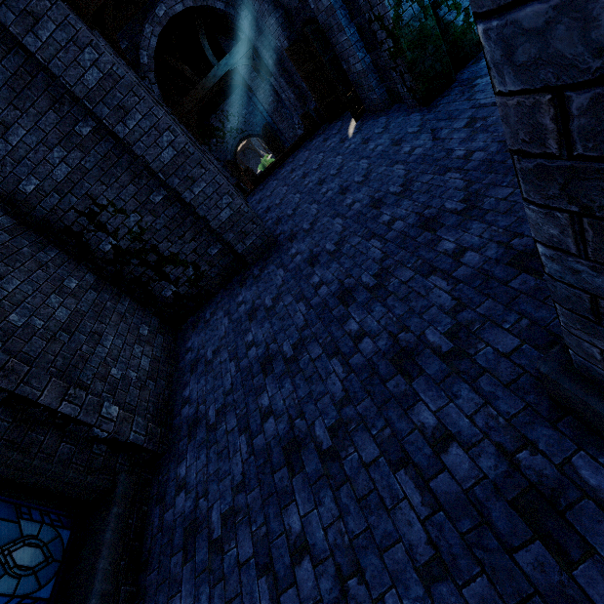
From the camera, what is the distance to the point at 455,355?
2.82m

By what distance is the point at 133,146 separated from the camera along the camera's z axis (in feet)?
18.8

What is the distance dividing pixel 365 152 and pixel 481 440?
6.90 metres

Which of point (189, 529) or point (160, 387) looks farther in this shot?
point (160, 387)

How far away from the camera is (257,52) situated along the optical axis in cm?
1337

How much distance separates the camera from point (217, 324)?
6.53 metres

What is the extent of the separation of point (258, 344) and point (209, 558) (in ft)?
8.78

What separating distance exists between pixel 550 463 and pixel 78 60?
7708 millimetres

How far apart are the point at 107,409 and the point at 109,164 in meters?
4.49

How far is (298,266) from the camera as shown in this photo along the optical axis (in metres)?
5.88

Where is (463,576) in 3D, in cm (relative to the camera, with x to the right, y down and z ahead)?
(99, 168, 190)

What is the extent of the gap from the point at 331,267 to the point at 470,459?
3.41m

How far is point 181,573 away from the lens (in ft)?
10.5

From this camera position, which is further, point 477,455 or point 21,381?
point 21,381

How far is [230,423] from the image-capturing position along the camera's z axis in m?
4.21

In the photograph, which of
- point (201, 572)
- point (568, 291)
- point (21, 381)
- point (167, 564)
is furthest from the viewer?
point (21, 381)

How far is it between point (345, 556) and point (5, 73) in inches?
316

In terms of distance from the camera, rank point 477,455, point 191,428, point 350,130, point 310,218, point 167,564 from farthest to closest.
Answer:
1. point 350,130
2. point 310,218
3. point 191,428
4. point 167,564
5. point 477,455

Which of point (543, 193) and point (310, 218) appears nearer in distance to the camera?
point (543, 193)

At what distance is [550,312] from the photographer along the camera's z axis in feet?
8.32

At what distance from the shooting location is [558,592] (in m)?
1.64

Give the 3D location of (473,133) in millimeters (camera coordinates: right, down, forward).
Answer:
(2765, -2719, 4977)

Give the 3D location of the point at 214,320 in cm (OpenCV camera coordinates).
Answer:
(-189, 39, 676)
